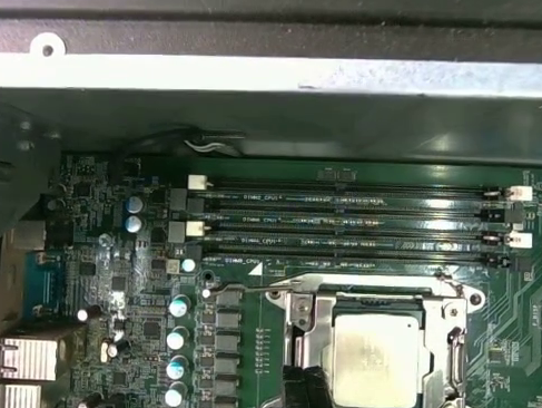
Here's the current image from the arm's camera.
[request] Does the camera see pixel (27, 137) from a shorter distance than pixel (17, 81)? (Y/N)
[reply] N.
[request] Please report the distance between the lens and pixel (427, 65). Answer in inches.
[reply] 2.4
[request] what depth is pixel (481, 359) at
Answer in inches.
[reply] 8.1
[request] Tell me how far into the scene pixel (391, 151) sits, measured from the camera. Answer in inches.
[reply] 7.3
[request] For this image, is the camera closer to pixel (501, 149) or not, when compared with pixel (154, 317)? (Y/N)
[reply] Y.
